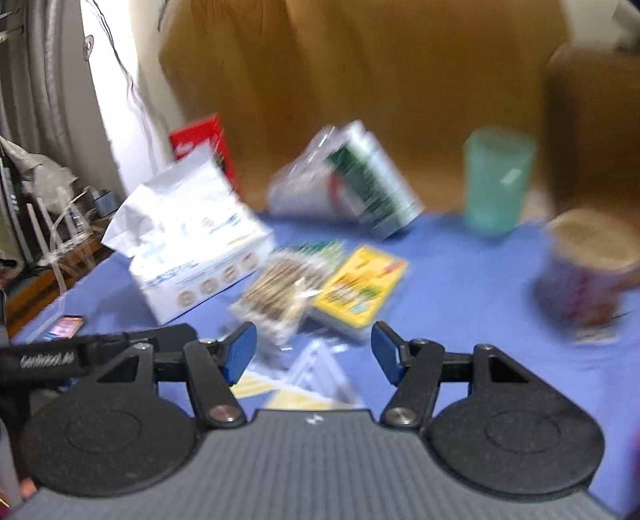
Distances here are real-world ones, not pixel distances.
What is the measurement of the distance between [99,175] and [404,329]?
885 millimetres

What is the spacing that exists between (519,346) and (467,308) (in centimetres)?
5.4

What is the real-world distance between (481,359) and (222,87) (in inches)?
23.63

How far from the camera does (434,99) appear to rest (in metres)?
0.341

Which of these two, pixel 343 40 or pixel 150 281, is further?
pixel 343 40

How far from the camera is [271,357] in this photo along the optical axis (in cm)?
20.8

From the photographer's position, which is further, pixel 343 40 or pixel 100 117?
pixel 100 117

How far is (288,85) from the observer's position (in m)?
0.441

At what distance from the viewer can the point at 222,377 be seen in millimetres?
72

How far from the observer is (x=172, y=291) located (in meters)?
0.264

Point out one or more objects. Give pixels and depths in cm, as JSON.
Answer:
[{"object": "swabs", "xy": [280, 292], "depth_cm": 22.0}, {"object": "tissue pack", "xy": [192, 240], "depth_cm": 29.1}]

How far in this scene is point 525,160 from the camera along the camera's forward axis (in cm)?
23.3

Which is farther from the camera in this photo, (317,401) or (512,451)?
(317,401)

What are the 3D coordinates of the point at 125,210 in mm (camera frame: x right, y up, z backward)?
(-180, 45, -246)

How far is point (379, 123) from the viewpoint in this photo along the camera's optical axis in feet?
1.329

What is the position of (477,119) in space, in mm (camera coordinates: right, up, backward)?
(221, 184, -324)

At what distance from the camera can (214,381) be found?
69mm

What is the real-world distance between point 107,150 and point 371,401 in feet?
2.617
